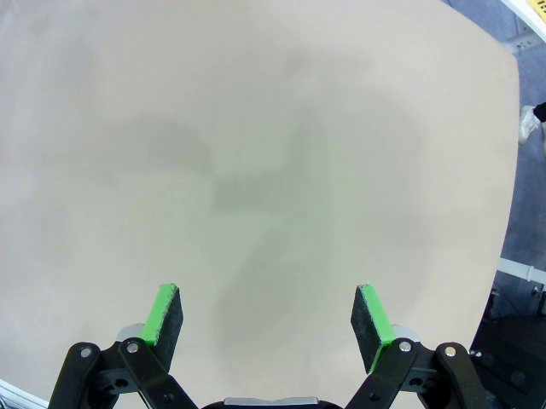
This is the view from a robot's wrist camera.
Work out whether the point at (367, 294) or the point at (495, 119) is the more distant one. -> The farther one is the point at (495, 119).
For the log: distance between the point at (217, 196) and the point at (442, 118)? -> Just about 25.9 cm.
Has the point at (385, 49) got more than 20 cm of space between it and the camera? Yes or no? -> yes
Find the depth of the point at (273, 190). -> Somewhere near 27.2 cm.
